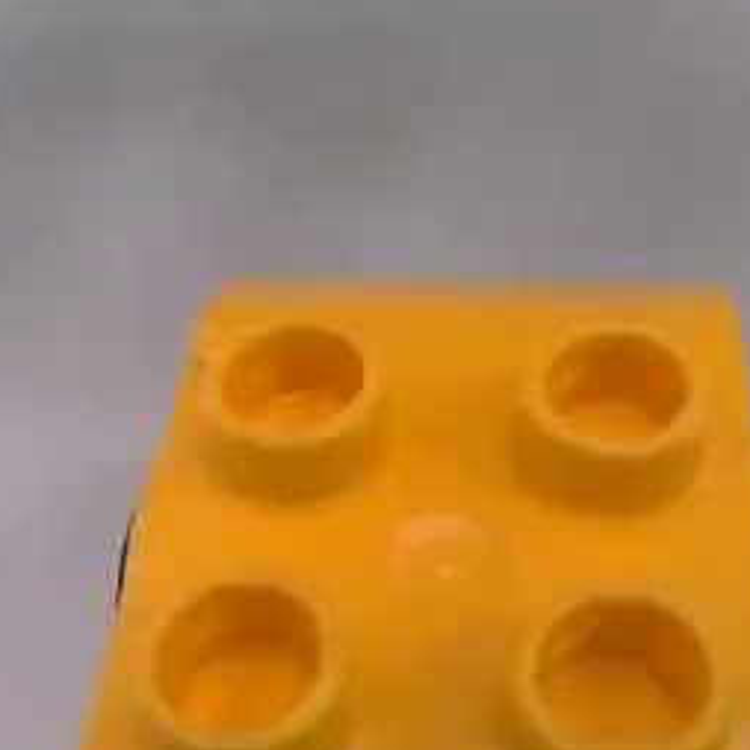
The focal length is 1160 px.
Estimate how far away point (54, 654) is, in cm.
12.0
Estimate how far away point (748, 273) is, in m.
0.151
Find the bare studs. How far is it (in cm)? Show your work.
Location: (621, 686)
Endpoints: (515, 702), (724, 702)
Apparent size = 724 - 515 = 209 px
Physical size ≈ 1.2 cm
Distance from the camera = focal length · physical size / apparent size = 1160 · 1.2 / 209 = 6.7 cm
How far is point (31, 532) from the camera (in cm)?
12.9
